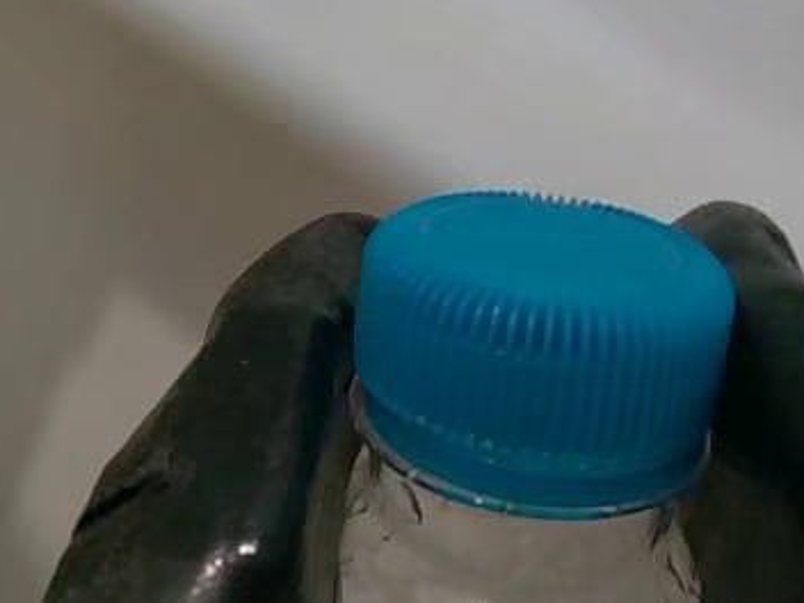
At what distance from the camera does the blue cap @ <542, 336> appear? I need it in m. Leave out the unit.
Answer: 0.06
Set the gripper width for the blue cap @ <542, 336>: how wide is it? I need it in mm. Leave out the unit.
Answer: 28
